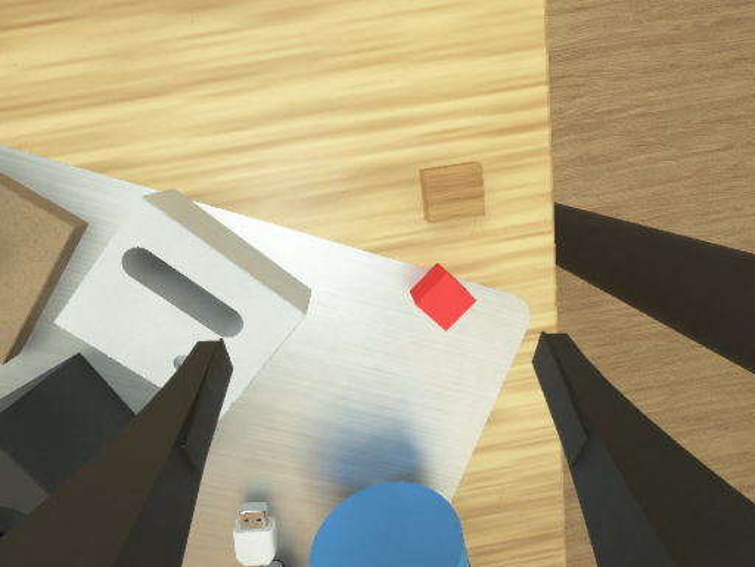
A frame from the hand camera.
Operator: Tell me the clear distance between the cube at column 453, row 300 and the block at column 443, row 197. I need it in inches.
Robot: 0.8 in
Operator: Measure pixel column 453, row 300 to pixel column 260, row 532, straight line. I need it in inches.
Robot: 5.9 in
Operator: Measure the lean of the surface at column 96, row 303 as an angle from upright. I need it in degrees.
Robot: 90°
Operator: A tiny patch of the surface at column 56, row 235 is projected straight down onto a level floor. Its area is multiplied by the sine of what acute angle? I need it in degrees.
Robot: 90°
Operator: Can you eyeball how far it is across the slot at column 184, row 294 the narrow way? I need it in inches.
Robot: 0.5 in
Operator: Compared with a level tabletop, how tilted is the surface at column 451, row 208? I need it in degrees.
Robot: 0°
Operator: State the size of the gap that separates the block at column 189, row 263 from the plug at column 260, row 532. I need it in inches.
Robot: 2.6 in
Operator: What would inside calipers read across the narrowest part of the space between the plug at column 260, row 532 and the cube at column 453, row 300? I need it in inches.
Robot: 5.0 in
